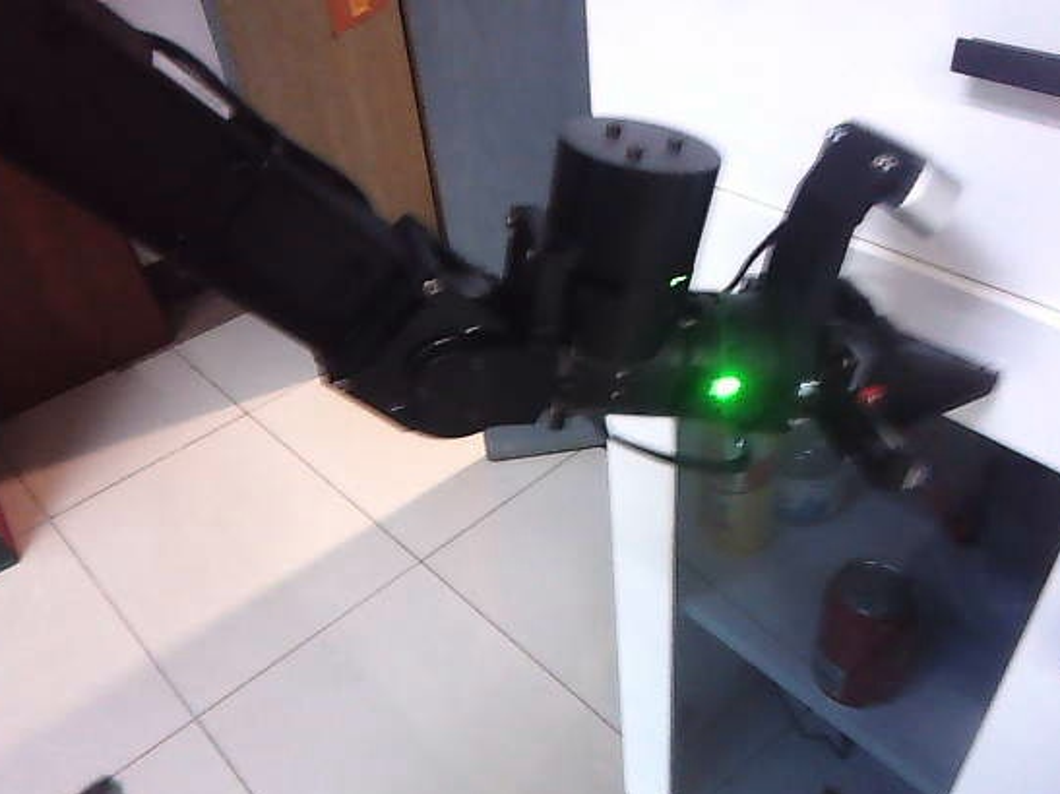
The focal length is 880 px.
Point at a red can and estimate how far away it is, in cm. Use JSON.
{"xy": [865, 628], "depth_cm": 63.3}
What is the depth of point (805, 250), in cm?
35.5
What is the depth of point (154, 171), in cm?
27.7
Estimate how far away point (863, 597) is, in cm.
63.6
